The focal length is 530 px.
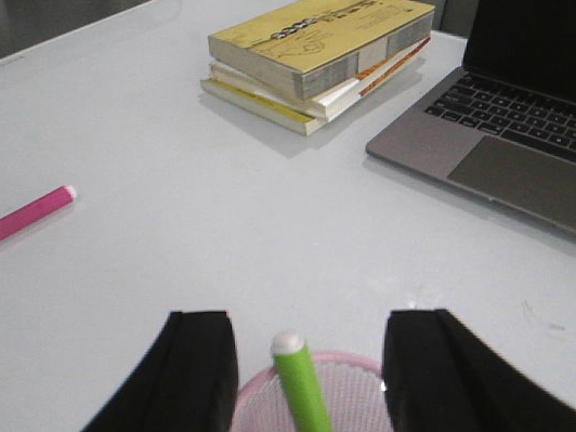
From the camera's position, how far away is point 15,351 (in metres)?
0.355

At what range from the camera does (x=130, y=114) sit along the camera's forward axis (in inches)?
22.49

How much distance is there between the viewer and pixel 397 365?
9.6cm

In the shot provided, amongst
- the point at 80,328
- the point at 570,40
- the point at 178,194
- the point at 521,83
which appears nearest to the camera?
the point at 80,328

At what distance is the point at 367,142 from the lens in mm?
523

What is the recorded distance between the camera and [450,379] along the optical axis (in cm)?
9.0

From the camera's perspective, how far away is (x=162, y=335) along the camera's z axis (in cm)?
10.3

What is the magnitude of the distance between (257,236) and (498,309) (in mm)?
187

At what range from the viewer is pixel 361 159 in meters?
0.502

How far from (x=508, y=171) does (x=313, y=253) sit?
0.637ft

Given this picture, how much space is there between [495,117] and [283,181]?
0.750 feet

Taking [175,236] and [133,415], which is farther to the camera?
[175,236]

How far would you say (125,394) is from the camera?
8.6 centimetres

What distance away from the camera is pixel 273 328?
36.4cm

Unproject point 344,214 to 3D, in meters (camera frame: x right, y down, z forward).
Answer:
(0.048, -0.001, 0.445)

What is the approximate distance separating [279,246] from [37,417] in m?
0.197

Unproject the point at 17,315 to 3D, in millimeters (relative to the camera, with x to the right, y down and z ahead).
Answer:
(-187, 69, 377)

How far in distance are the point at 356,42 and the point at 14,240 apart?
357 millimetres

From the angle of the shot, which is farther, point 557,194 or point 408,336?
point 557,194

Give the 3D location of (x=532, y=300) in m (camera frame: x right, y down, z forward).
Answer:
(0.172, 0.059, 0.376)

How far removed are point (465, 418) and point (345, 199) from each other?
0.382 meters

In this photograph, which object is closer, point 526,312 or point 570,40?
point 526,312

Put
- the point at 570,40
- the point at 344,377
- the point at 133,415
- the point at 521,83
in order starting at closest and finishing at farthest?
1. the point at 133,415
2. the point at 344,377
3. the point at 570,40
4. the point at 521,83
